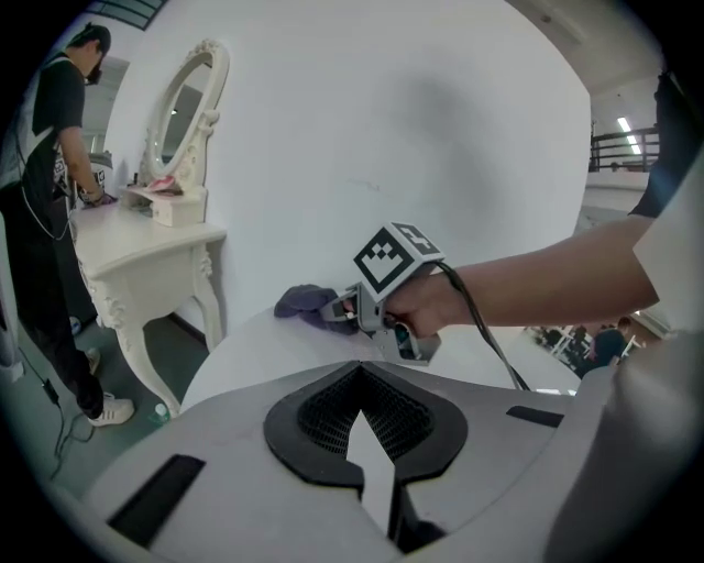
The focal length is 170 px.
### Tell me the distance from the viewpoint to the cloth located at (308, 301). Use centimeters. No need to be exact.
28 cm

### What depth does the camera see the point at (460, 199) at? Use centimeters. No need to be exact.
40 cm

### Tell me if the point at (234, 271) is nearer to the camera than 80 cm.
yes

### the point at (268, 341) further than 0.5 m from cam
no

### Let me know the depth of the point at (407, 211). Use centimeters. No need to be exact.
43 cm

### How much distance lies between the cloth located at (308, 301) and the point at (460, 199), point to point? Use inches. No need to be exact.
19 in

